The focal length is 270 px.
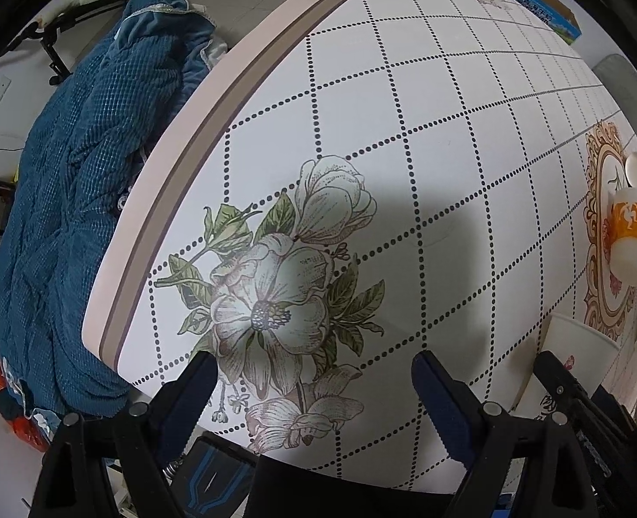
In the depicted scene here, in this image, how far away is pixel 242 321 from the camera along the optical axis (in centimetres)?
14.6

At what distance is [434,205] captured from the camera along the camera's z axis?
15.2cm

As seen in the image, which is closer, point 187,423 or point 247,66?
point 187,423

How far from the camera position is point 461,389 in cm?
7.5

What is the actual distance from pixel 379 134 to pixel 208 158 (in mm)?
107

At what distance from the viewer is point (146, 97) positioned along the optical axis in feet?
1.338

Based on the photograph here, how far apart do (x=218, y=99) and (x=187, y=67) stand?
0.538m

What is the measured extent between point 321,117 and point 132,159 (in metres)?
0.554

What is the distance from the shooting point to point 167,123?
1.655 feet

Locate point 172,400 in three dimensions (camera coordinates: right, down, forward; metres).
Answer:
(-0.048, 0.046, 0.069)

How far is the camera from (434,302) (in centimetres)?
15.0

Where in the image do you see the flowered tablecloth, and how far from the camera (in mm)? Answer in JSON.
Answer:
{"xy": [399, 156], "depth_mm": 153}

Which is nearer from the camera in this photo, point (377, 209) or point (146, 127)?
point (377, 209)

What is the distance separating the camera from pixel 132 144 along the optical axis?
0.445 meters

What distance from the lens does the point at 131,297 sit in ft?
0.469

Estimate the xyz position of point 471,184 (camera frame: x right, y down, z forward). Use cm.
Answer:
(10.2, -5.1, 15.4)

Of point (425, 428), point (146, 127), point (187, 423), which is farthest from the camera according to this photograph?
point (146, 127)

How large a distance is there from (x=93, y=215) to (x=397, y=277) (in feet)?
2.176
